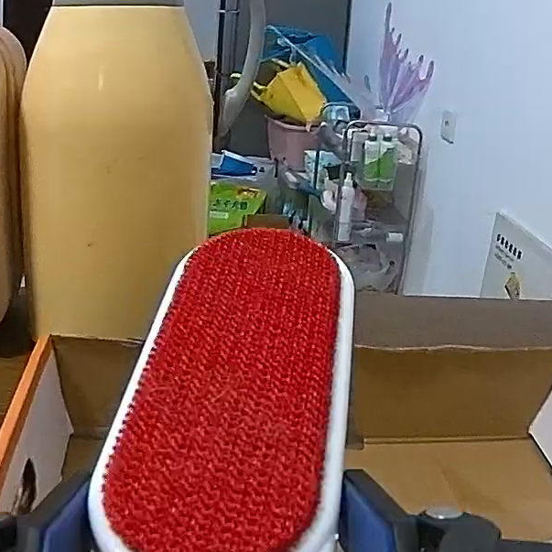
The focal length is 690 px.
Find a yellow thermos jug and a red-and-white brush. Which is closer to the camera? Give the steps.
Yellow thermos jug: at (118, 104), depth ≈ 42.1 cm
Red-and-white brush: at (214, 484), depth ≈ 13.3 cm
Comparison: 13.3 < 42.1
Closer to the camera: red-and-white brush
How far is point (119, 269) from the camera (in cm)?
46.6
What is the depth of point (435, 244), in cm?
193.1
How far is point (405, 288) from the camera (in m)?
2.189
